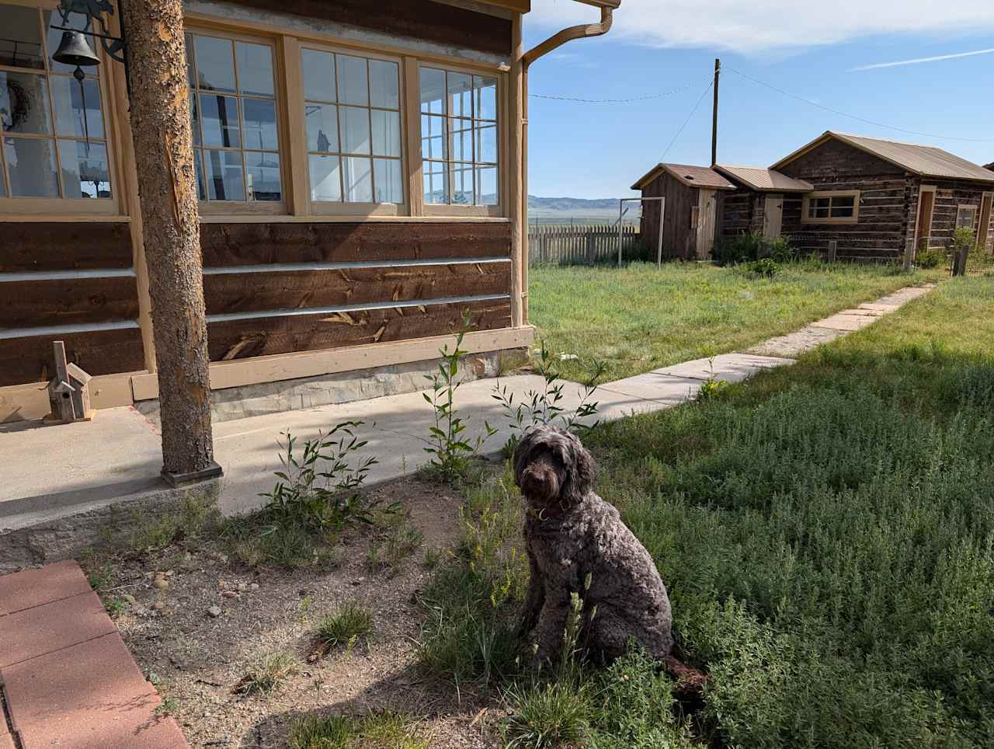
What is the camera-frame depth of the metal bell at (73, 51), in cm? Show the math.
Edge pixels: (52, 57), (98, 57)
Physical size across the line of sight ≈ 25.0 cm
Size in the image = 98 - 52 = 46 px
Focal length ≈ 700 px
Depth = focal length × physical size / size in the image = 700 × 25.0 / 46 = 380.4 cm
